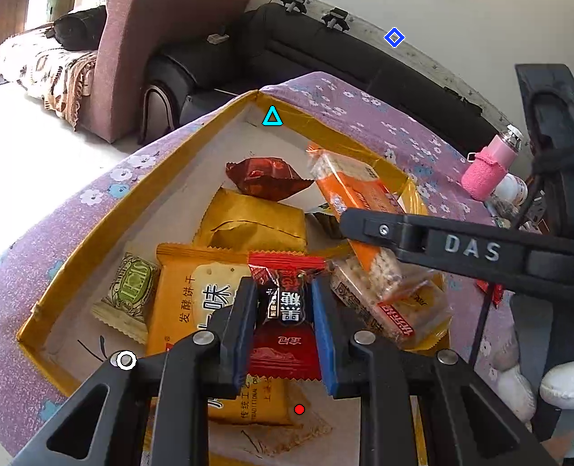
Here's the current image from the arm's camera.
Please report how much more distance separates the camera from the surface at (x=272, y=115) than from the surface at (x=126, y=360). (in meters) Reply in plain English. Along the optical axis, the surface at (x=272, y=115) is offset behind the surface at (x=126, y=360) by 0.232 m.
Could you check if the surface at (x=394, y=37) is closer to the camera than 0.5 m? Nope.
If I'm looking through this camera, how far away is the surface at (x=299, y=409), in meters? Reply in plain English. The estimated depth of the surface at (x=299, y=409) from the camera is 0.131 m.
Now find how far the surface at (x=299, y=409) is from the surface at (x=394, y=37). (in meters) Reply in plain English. distance from the surface at (x=394, y=37) to the surface at (x=299, y=409) is roughly 1.837 m
